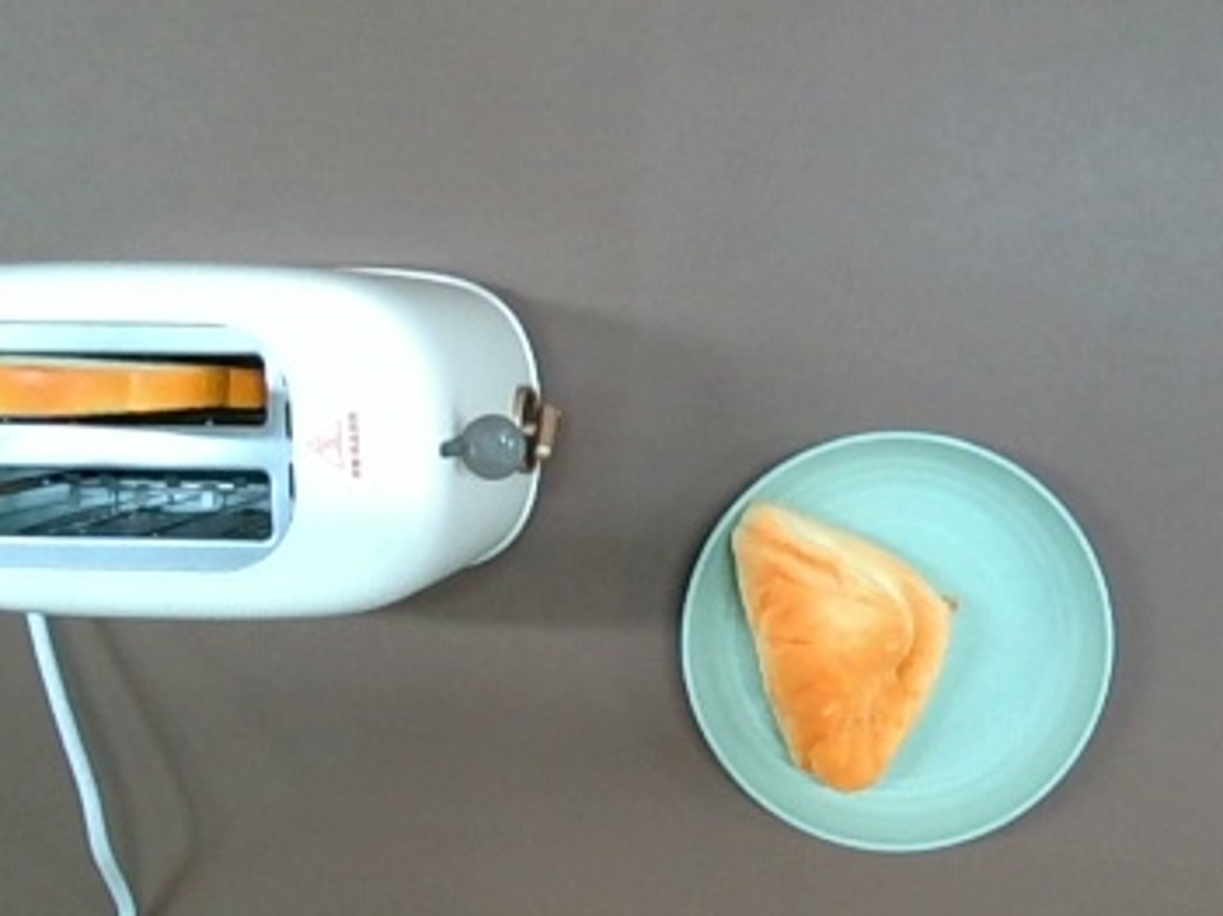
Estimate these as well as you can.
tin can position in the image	Not in frame.
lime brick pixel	Lime brick not found.
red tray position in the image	Not in frame.
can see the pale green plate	Yes.
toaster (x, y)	(x=381, y=531)
